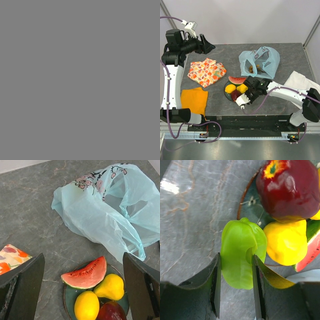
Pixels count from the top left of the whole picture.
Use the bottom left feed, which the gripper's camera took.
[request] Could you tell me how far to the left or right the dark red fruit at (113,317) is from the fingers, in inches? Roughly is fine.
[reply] Right: 3 inches
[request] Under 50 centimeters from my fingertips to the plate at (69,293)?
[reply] Yes
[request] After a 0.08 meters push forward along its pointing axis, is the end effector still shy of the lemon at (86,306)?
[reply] No
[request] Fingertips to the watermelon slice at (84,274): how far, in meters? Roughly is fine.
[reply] 0.37 meters
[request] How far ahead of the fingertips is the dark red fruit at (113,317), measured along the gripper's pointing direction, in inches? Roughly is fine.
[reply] 2 inches
